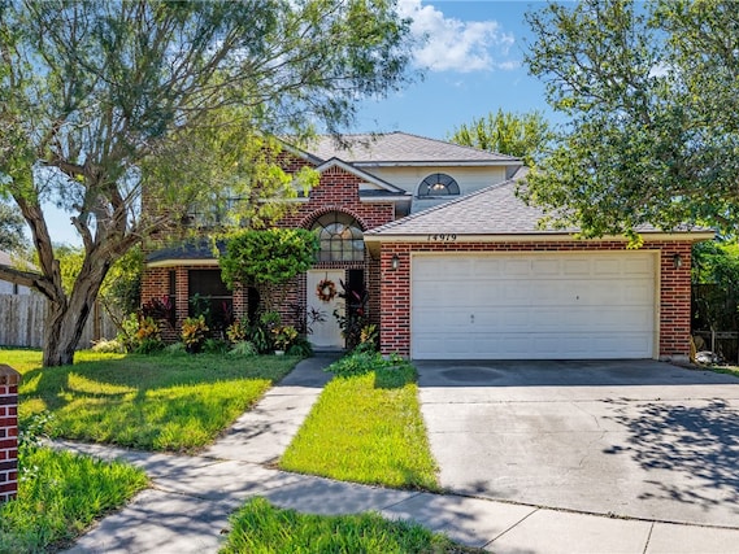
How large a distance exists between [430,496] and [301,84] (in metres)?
6.82

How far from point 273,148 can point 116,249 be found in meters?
3.75

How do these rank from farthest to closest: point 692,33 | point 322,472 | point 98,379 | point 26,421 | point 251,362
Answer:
point 251,362
point 98,379
point 692,33
point 26,421
point 322,472

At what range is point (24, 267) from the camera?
14.2m

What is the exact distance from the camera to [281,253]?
1319 centimetres

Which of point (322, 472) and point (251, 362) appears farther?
point (251, 362)

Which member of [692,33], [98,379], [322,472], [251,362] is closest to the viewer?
[322,472]

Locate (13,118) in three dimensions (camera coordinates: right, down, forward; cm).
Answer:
(-483, -215, 750)

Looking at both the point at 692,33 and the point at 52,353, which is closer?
the point at 692,33

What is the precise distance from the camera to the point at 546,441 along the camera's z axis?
5.75 metres

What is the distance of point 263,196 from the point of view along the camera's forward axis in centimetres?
1232

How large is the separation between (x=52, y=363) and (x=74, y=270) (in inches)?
171

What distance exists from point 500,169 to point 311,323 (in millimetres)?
7655

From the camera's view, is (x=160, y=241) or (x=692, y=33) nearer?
(x=692, y=33)

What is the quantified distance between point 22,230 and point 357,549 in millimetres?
13737

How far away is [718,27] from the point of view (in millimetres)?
7565

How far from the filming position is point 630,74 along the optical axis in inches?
321

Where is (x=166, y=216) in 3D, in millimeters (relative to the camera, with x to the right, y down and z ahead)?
(-3974, -1199, 10781)

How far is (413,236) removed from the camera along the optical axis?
35.2ft

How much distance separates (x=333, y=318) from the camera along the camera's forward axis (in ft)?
46.7

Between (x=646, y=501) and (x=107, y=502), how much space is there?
4.20m

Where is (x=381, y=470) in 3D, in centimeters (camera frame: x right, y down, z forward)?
(11, 173, 485)

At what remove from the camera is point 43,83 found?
26.0 feet
